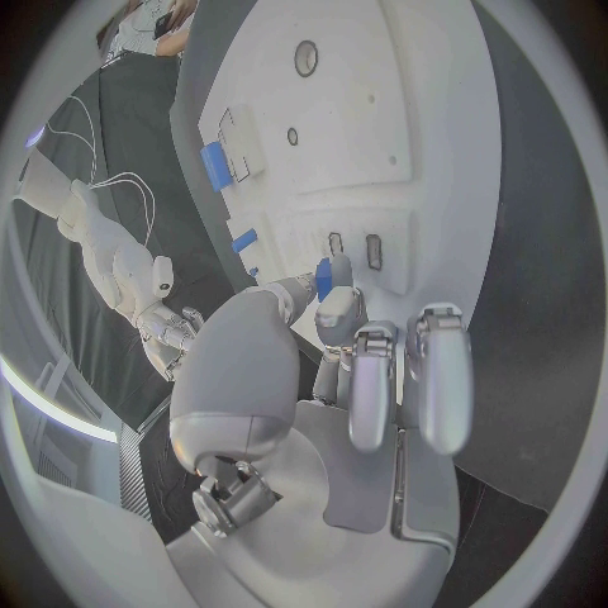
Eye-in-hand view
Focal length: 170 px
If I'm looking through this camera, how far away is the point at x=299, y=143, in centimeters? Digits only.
11.2

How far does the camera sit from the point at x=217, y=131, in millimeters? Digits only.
189

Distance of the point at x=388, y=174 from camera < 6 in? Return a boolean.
True

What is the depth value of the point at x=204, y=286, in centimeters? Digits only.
105.4

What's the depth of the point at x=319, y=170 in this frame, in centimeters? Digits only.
11.3

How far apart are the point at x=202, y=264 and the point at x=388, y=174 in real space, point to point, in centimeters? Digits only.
118.2

